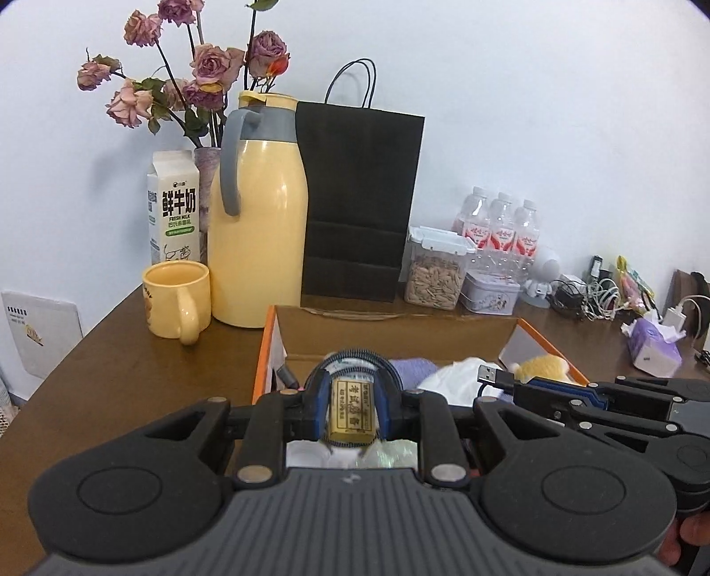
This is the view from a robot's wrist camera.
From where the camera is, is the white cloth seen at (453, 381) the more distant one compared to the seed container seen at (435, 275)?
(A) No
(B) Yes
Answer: (A)
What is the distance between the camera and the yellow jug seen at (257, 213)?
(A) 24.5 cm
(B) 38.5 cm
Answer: (B)
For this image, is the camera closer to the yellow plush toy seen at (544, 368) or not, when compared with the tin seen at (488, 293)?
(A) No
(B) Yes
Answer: (B)
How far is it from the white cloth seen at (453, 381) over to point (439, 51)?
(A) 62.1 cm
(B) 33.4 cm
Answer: (A)
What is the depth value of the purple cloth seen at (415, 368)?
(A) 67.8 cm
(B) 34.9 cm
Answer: (B)
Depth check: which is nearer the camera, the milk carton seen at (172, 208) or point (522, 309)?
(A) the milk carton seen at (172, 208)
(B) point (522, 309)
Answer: (A)
